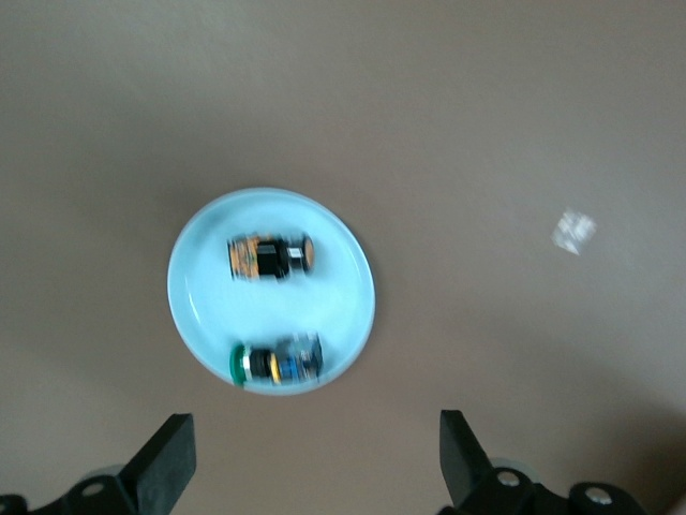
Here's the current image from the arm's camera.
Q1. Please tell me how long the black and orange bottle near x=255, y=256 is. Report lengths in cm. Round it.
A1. ~7 centimetres.

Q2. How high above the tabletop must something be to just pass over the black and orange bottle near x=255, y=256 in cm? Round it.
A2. ~3 centimetres.

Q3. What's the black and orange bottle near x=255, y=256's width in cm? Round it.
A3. ~3 centimetres.

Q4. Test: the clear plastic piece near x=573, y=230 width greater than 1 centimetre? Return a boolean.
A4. True

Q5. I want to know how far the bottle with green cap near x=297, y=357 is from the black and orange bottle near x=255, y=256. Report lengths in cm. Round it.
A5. ~9 centimetres.

